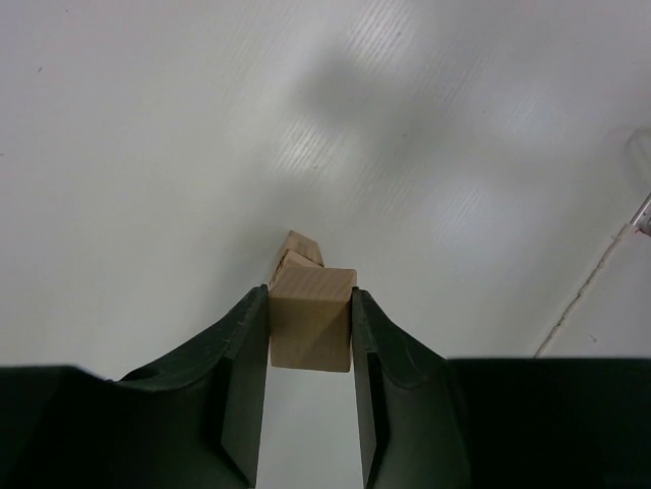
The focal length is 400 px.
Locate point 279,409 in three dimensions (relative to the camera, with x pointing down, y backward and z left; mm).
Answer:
(171, -415, 52)

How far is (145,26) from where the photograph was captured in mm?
347

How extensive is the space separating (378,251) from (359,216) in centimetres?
4.0

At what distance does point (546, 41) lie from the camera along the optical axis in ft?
1.242

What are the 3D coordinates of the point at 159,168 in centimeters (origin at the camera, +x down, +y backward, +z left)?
(-7.1, -36.7, 15.8)

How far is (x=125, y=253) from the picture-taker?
0.377 m

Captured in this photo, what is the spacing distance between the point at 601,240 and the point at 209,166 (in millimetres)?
407

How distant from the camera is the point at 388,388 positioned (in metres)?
0.062

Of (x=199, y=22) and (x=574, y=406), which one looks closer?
(x=574, y=406)

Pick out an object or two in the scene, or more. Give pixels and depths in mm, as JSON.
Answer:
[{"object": "tower", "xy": [299, 250], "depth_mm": 295}]

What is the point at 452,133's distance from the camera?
0.385 meters

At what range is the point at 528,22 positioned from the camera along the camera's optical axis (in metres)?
0.375

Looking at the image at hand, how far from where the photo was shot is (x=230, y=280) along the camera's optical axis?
389mm

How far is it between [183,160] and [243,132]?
61 mm

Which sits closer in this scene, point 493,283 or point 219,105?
point 219,105

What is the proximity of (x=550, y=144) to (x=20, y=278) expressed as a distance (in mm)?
530

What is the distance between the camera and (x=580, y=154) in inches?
15.70

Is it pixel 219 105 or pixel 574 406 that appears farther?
pixel 219 105
